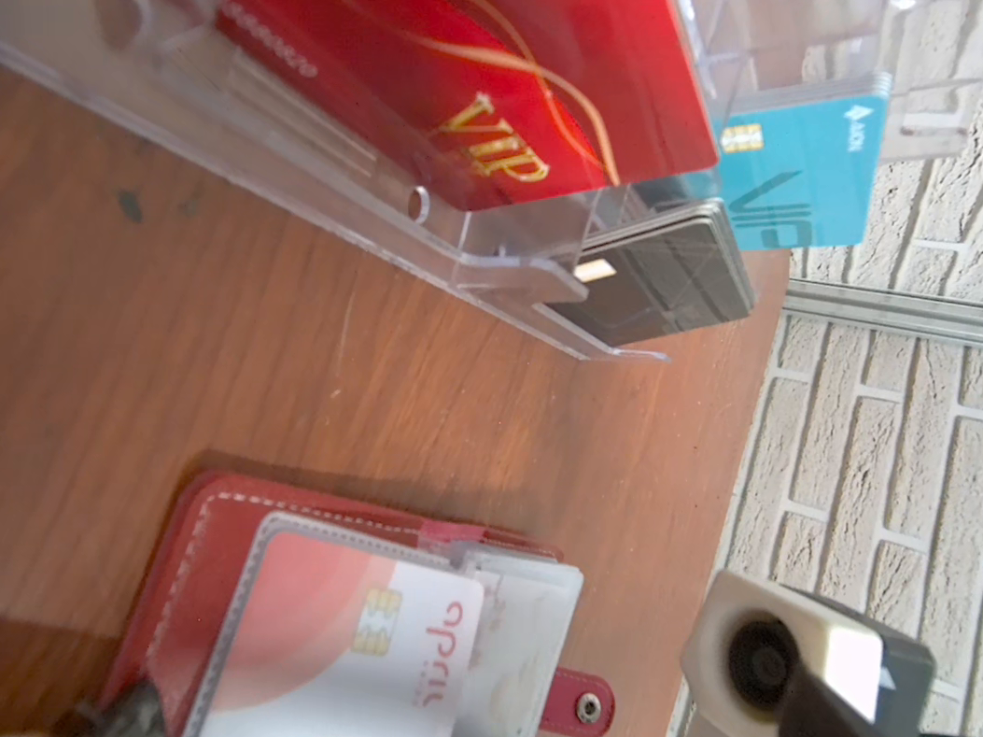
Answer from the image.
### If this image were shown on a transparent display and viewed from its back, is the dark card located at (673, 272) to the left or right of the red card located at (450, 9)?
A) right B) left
B

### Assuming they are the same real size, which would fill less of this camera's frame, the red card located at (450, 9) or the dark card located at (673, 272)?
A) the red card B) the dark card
B

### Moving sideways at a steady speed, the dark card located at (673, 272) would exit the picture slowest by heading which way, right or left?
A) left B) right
A

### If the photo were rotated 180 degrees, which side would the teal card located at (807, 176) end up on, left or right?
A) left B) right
A

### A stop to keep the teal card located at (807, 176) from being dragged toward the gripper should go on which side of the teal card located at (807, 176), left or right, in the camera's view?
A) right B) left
B

